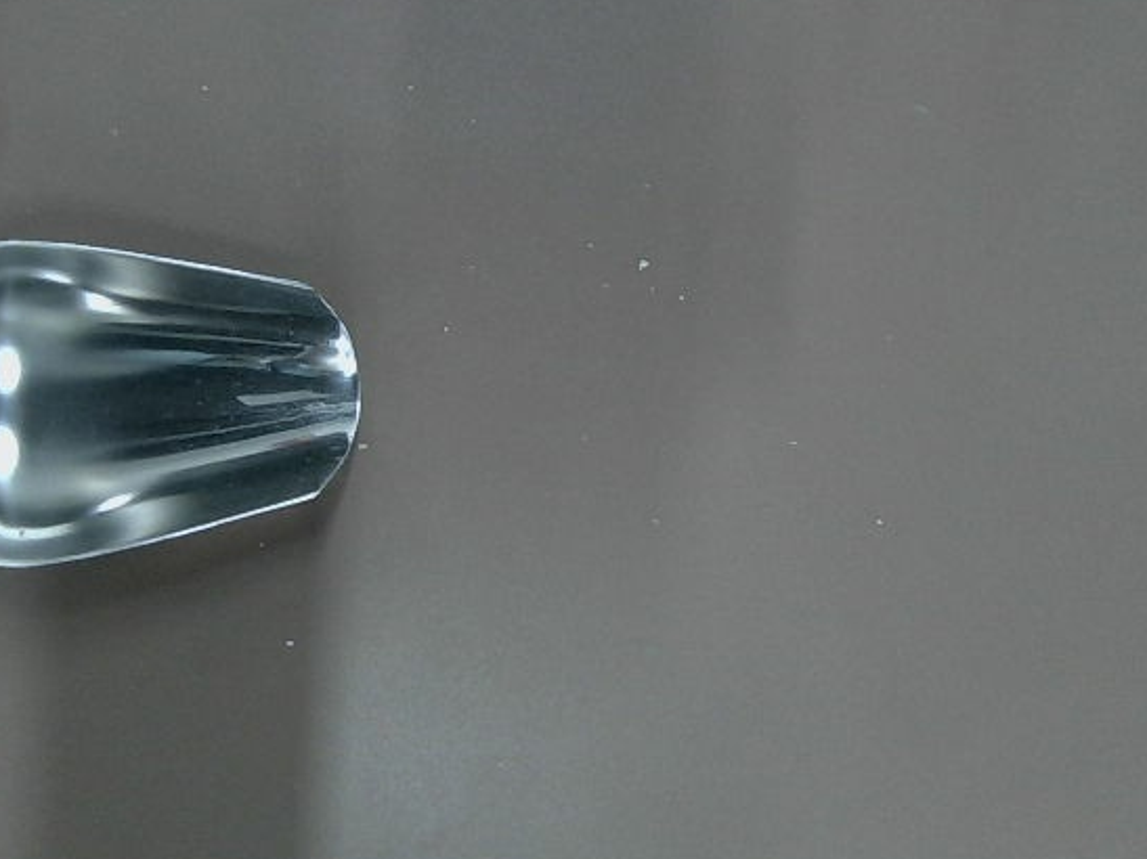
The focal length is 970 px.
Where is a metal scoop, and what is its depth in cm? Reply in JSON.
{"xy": [47, 403], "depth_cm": 31.0}
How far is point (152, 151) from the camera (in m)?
0.330
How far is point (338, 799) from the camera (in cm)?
33.4
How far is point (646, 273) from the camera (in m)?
0.334
